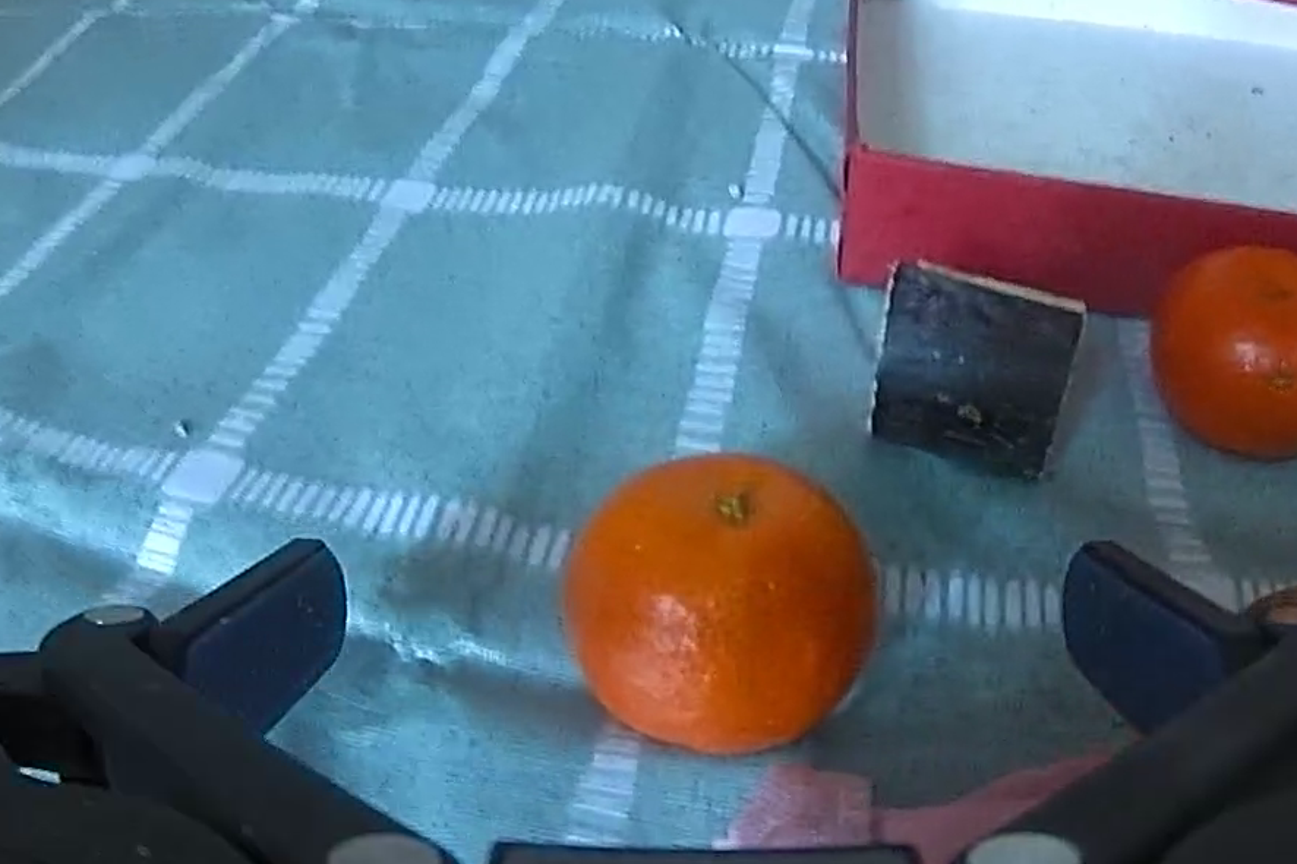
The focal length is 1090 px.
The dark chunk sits 7.0 inches from the camera.
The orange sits 5.2 inches from the camera.
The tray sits 8.1 inches from the camera.
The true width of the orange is 1.7 inches.
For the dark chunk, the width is 1.3 inches.
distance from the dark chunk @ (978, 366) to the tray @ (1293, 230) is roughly 3.4 inches
